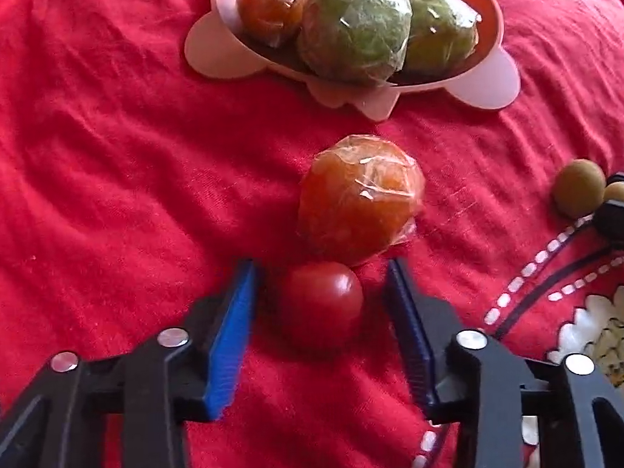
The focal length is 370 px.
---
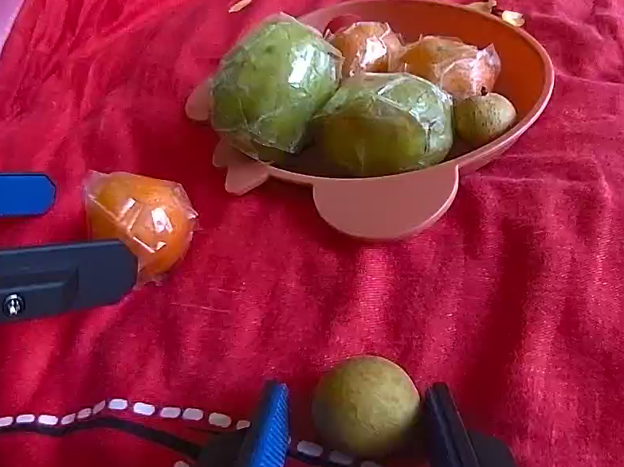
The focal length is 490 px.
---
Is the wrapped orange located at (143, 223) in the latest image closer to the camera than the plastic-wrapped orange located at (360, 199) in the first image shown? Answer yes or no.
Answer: no
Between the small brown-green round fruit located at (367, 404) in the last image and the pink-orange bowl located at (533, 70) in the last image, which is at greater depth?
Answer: the pink-orange bowl
